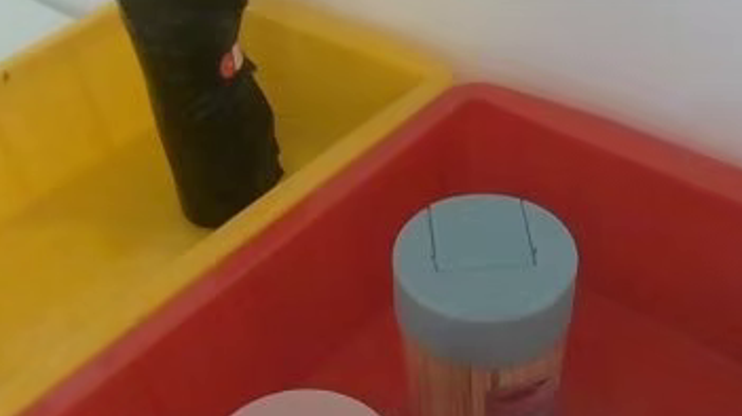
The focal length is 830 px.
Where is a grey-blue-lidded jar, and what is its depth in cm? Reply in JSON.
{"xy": [483, 262], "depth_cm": 22.2}
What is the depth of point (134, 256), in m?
0.370
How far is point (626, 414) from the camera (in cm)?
27.3
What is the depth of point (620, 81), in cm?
29.1
